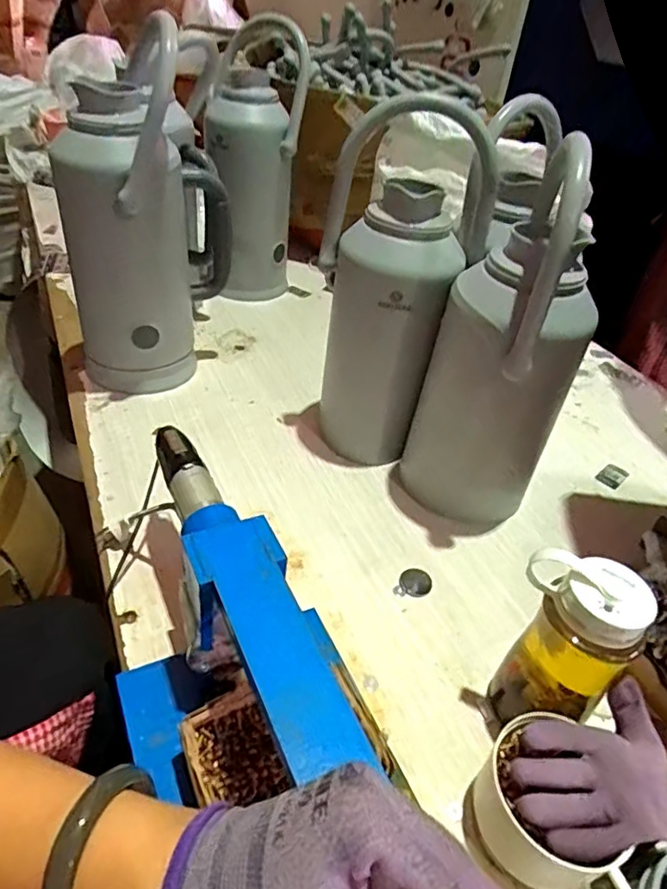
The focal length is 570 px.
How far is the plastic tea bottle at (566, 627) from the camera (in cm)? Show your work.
Edges: (561, 548), (505, 723)
Actual span: about 16.0 cm
Span in the image = sqrt((561 - 505)^2 + (723 - 548)^2) = 184 px
Distance from the camera = focal length * actual span / span in the image = 570 * 16.0 / 184 = 49.6 cm
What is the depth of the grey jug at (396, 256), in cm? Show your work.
Edges: (438, 94), (356, 465)
Actual span: about 48.9 cm
Span in the image = sqrt((438 - 356)^2 + (465 - 94)^2) = 380 px
Distance from the camera = focal length * actual span / span in the image = 570 * 48.9 / 380 = 73.3 cm
